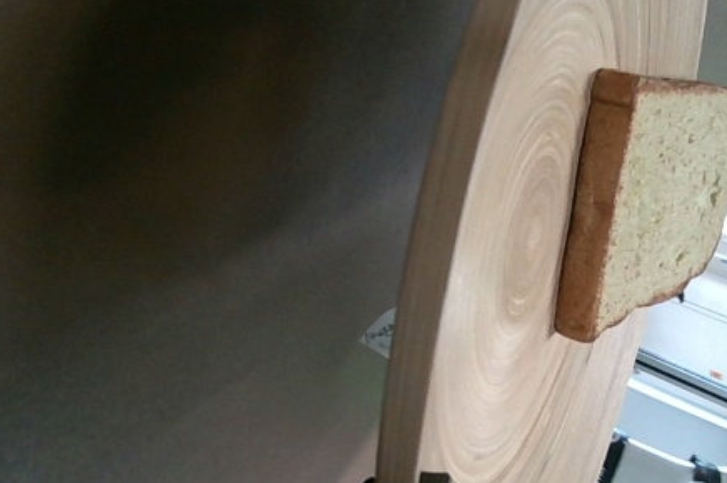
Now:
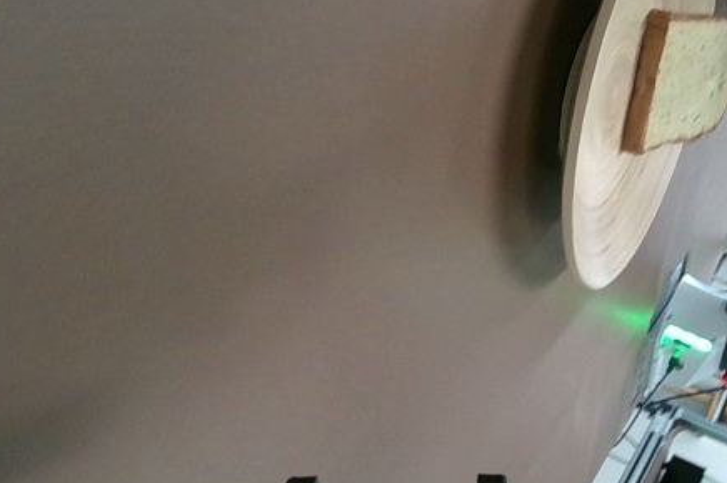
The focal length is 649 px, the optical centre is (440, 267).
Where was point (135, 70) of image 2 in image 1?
out of view
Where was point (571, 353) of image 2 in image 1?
out of view
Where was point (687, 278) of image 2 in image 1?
hidden
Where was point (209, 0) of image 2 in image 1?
out of view
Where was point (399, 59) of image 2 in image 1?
out of view
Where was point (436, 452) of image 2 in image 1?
out of view
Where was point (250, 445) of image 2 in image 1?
out of view
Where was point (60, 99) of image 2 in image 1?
out of view
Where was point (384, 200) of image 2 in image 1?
out of view
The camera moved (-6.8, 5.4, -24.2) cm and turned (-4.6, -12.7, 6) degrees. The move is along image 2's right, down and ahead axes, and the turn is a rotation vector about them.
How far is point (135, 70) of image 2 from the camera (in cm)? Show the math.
In image 1: out of view, so can't triangulate
Estimated depth ~ 18.1 cm
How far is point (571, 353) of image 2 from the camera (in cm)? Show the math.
In image 1: out of view, so can't triangulate
Estimated depth ~ 67.5 cm
